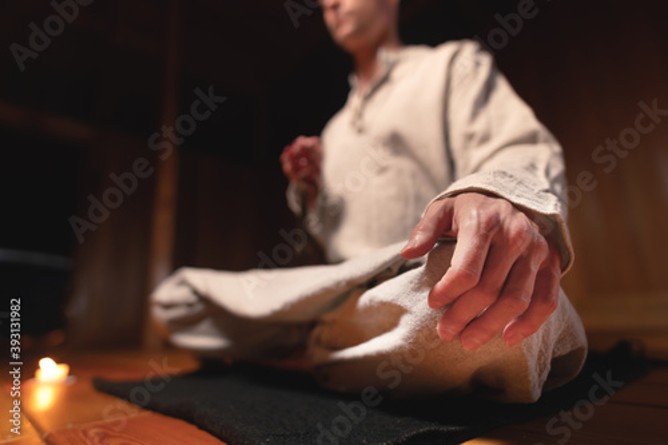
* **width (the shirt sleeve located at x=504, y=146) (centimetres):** 19.8
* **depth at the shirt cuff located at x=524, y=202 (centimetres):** 49.6
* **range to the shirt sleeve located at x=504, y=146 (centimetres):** 69.2
